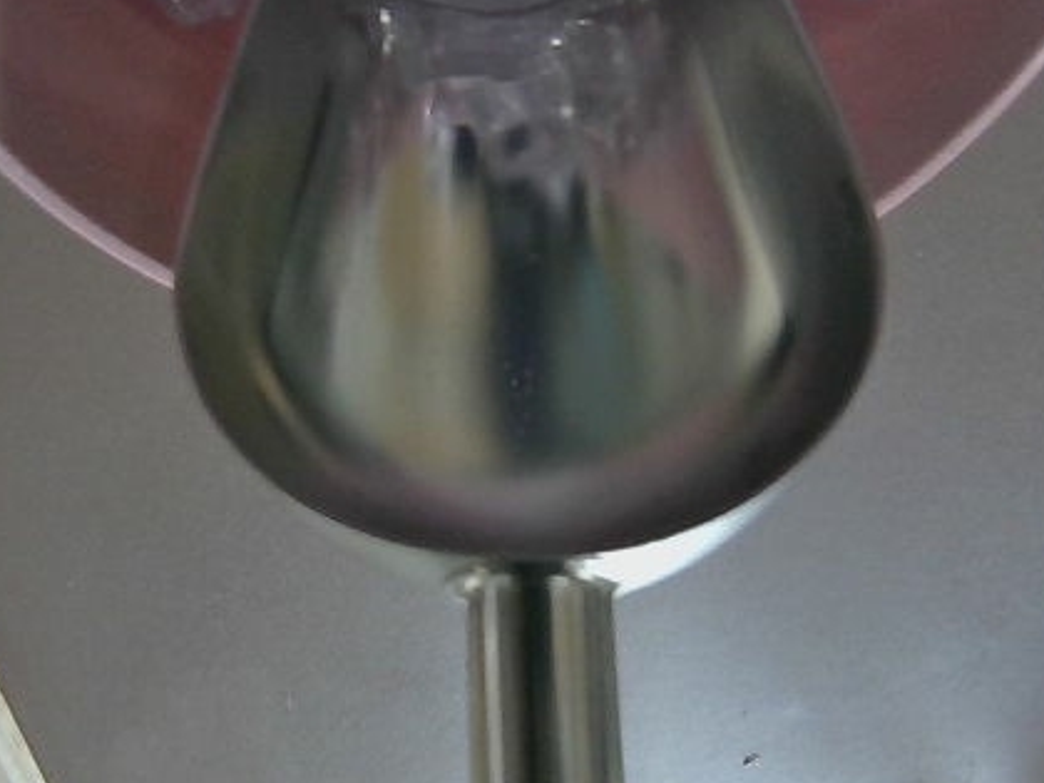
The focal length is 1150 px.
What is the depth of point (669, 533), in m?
0.114
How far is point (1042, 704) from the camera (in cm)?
47.7
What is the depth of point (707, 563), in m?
0.395
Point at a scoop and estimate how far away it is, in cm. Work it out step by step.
Pixel: (525, 284)
Edge pixels: (179, 314), (752, 505)
Span in pixels = sqrt((752 - 179)^2 + (505 - 314)^2) = 604 px
True span: about 6.7 cm
Distance from the camera = focal length * true span / span in pixels = 1150 * 6.7 / 604 = 12.8 cm
